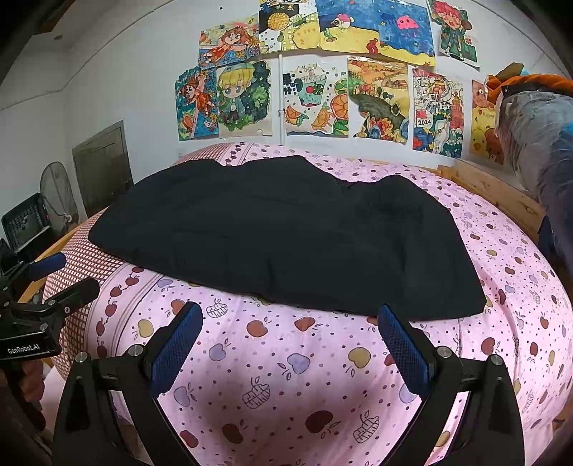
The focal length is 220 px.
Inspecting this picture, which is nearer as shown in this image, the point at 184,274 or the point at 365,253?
the point at 365,253

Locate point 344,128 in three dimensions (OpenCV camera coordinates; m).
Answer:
(0.227, -0.466, 0.795)

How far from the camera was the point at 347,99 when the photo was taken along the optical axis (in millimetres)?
727

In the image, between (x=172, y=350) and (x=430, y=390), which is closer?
(x=430, y=390)

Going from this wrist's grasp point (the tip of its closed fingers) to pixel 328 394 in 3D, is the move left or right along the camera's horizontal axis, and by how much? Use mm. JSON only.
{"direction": "right", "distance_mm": 29}

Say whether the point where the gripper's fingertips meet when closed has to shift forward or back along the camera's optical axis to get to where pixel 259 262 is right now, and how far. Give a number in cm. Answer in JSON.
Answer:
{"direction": "forward", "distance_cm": 6.8}

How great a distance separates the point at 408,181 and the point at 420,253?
0.207m

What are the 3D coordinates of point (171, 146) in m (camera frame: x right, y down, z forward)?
(-0.627, -0.517, 0.989)

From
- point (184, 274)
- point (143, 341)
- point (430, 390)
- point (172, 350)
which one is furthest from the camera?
point (184, 274)

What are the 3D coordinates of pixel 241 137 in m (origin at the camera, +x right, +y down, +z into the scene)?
(-0.212, -0.472, 0.900)

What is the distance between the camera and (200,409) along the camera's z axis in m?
0.127

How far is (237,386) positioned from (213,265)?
0.377ft

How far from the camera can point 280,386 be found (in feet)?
0.470

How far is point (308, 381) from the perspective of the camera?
0.472 ft

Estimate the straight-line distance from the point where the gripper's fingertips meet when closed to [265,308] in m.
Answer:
0.095

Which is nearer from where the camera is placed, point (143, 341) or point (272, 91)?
point (143, 341)

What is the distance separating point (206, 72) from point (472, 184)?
1.210 meters

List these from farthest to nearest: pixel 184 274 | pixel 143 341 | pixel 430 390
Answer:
1. pixel 184 274
2. pixel 143 341
3. pixel 430 390

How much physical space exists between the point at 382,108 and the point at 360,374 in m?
0.916

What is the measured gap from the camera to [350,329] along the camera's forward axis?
0.183 m

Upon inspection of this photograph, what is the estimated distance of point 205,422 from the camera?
121mm

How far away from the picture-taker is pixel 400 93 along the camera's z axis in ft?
2.151

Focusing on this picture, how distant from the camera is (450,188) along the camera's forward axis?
45.7cm

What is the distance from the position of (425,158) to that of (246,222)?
2.968 feet

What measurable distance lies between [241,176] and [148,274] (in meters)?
0.184

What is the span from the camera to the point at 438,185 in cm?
47.8

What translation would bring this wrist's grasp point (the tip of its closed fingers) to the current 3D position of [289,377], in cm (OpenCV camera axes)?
(-0.1, 6.7, 1.9)
